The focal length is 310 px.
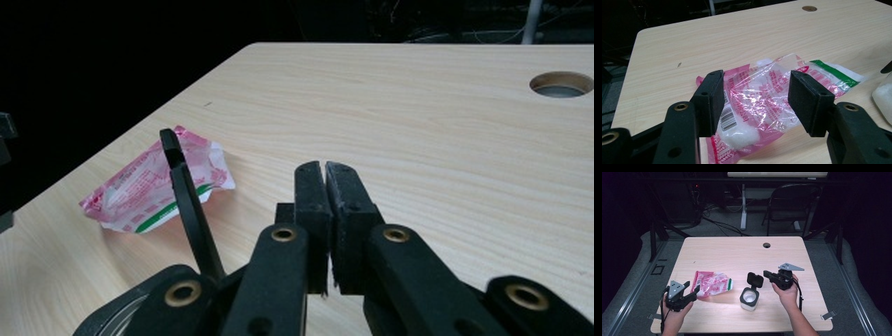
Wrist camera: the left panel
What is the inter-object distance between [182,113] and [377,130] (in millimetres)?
332

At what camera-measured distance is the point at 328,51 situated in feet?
1.70

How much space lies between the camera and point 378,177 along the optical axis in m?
0.28

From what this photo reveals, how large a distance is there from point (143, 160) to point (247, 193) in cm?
13.6

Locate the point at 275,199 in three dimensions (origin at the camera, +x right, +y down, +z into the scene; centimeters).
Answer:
(-2.1, 3.1, 30.1)

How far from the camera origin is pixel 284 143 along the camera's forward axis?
0.36 m

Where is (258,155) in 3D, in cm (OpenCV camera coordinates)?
(-4.5, -1.4, 36.1)

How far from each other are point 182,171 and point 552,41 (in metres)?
1.89

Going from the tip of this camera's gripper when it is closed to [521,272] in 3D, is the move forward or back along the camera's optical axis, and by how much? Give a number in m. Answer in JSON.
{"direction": "forward", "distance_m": 0.079}

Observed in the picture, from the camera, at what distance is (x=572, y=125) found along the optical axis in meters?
0.26

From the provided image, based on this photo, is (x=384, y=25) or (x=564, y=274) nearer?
(x=564, y=274)

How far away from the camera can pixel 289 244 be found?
2.72 inches

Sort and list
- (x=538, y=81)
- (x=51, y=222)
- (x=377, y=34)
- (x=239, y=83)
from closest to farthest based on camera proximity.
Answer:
1. (x=538, y=81)
2. (x=51, y=222)
3. (x=239, y=83)
4. (x=377, y=34)

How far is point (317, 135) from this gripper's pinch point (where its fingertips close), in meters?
0.25

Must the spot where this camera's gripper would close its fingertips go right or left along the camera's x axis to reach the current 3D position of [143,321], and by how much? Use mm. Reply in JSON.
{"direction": "left", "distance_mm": 35}

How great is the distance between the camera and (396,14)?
176.1 cm

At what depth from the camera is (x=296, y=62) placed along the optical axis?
1.727ft

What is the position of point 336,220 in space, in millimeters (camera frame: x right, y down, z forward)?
(11, 14, 82)

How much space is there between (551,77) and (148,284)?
408 millimetres

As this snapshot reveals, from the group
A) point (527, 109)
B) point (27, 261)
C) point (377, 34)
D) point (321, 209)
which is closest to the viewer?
point (321, 209)

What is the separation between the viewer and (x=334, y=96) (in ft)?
1.34

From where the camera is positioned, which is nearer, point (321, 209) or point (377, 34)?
point (321, 209)

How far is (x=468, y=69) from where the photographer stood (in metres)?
0.37

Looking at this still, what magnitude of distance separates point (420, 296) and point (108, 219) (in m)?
0.34

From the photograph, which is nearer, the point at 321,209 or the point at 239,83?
the point at 321,209

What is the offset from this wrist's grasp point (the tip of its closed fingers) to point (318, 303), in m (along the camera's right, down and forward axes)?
(0.007, 0.089, 0.103)

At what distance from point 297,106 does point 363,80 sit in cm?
9.7
